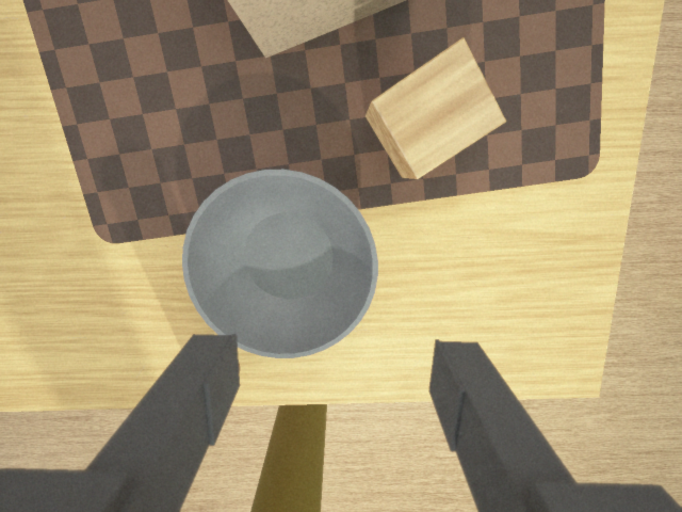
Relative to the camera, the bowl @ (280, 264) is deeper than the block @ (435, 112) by 6.0 centimeters.
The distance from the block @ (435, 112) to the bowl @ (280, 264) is 12.5 centimeters.
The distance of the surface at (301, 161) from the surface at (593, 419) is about 128.3 centimeters.
